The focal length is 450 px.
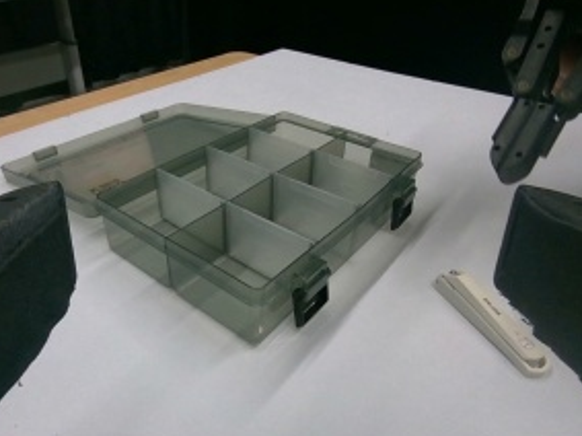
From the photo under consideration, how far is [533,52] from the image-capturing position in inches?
9.50

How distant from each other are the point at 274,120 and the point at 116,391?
9.92 inches

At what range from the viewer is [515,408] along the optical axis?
21.6 cm

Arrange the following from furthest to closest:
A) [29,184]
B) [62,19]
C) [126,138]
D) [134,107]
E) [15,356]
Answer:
1. [62,19]
2. [134,107]
3. [126,138]
4. [29,184]
5. [15,356]

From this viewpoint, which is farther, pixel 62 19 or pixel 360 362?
pixel 62 19

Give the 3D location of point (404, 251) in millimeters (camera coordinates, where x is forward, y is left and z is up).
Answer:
(309, -76, -23)

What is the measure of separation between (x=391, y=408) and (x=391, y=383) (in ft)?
0.045

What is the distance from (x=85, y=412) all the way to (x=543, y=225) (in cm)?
19.5

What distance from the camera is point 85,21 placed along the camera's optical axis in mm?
2003

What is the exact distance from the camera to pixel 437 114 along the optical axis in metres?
0.545

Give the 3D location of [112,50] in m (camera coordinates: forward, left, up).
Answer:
(2.184, 0.906, 0.849)

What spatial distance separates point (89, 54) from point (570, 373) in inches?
91.75

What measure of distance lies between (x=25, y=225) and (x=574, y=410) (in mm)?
247

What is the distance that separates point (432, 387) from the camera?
0.221 m

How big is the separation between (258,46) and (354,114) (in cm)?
100.1

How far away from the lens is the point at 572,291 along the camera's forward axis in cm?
7.7

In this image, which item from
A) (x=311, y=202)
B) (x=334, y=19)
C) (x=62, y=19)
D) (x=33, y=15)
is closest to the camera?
(x=311, y=202)

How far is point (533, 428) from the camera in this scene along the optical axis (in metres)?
0.208

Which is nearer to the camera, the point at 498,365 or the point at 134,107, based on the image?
the point at 498,365

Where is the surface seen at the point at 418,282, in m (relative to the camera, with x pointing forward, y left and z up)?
(0.284, -0.078, -0.040)

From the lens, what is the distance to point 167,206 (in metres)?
0.300

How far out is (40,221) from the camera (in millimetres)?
75

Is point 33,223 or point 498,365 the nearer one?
point 33,223
